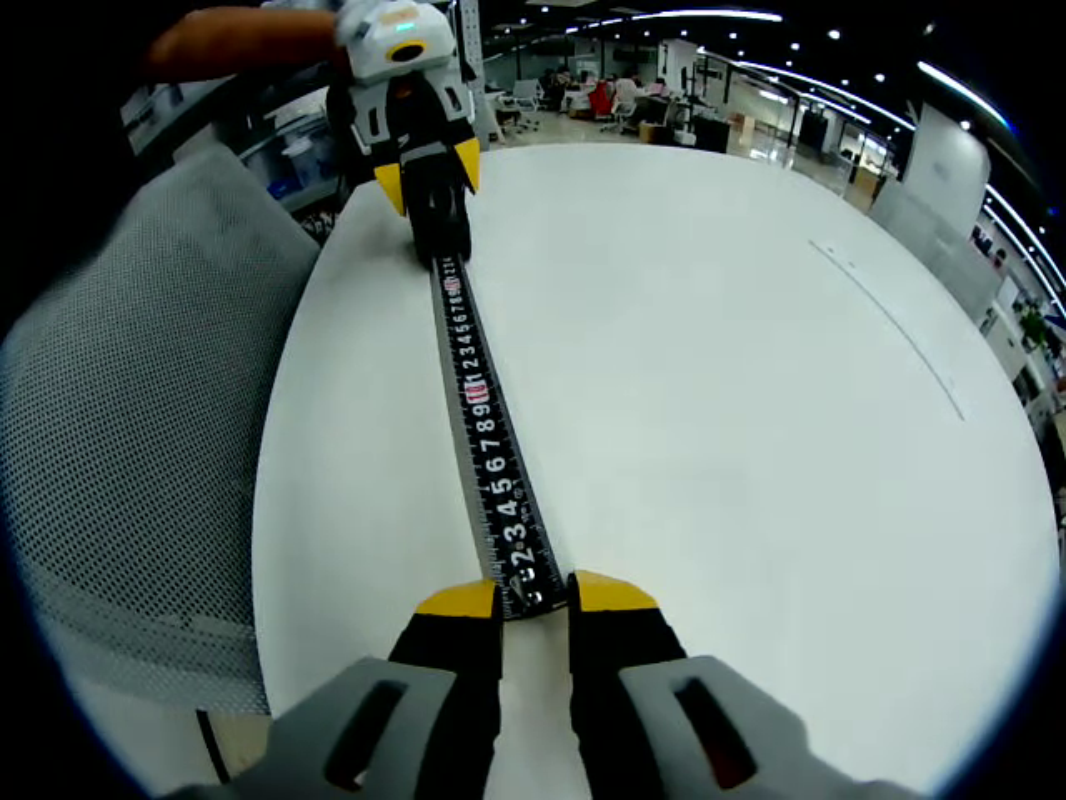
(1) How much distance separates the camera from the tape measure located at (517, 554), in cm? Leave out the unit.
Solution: 12.1
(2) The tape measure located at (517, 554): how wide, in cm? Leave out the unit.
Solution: 2.7
